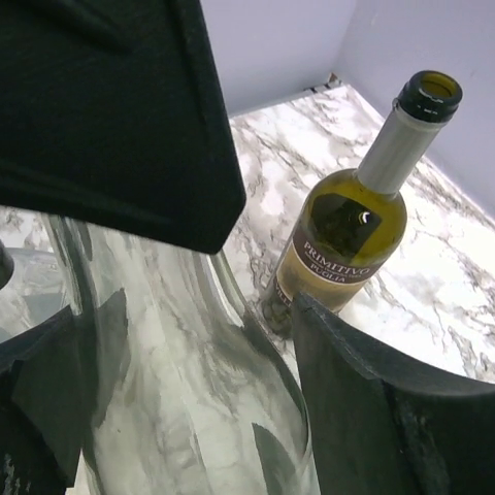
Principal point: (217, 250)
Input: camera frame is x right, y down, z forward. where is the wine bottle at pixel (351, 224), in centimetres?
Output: (9.0, -1.8, 27.2)
